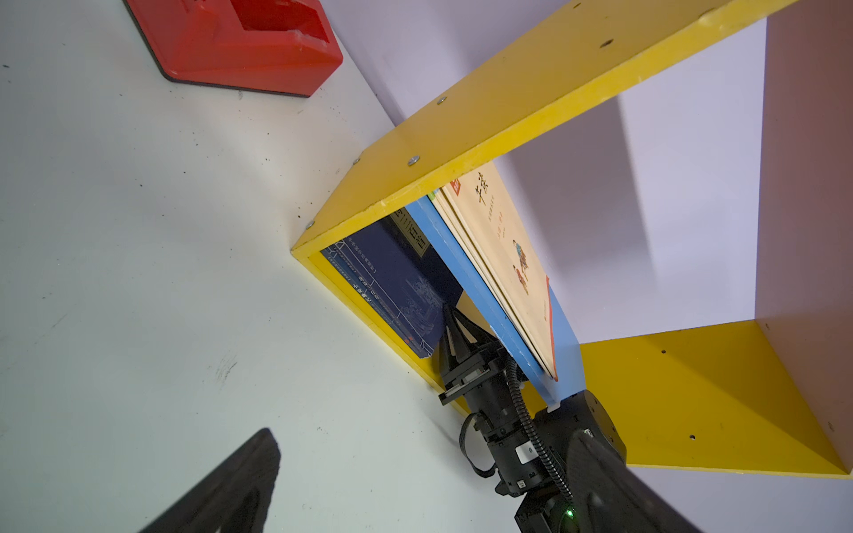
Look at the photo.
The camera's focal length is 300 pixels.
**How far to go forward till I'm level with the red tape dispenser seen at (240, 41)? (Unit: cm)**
approx. 21.7 cm

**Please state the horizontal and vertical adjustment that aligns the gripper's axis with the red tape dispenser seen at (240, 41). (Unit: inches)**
left by 5.5 in, then up by 5.2 in

